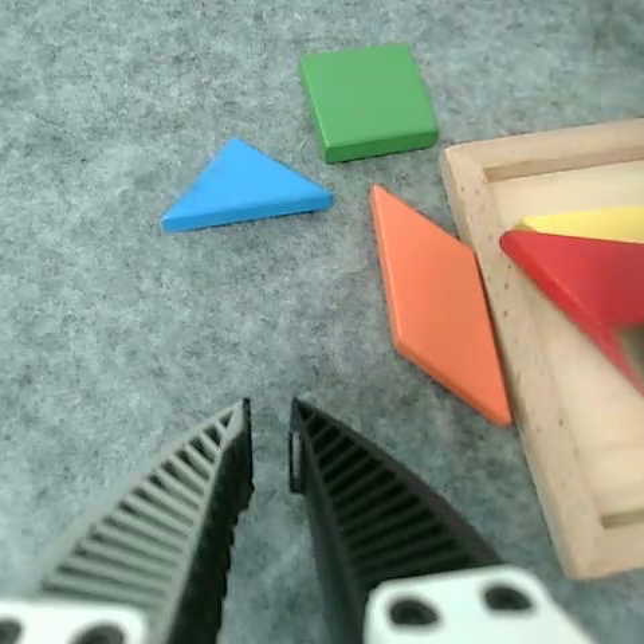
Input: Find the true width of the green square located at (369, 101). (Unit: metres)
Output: About 0.03 m.
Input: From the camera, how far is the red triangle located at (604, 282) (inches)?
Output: About 6 in.
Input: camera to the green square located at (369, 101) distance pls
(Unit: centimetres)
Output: About 17 cm.
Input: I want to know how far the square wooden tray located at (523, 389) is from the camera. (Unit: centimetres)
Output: About 15 cm.
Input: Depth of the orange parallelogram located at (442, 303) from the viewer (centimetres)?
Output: About 15 cm.
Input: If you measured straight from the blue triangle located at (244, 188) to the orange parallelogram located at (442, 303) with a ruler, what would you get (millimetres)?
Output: About 60 mm.
